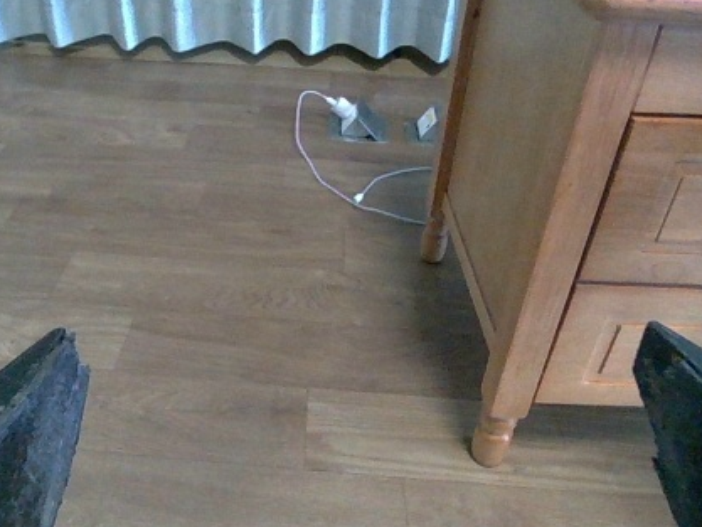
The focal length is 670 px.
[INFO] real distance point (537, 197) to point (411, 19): 1258mm
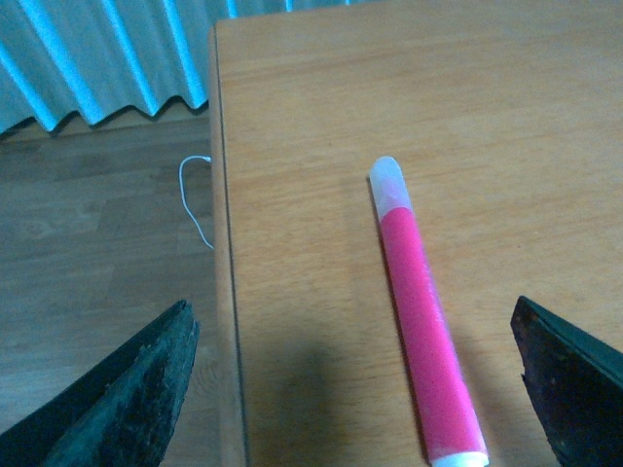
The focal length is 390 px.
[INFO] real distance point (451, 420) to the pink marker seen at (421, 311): 36mm
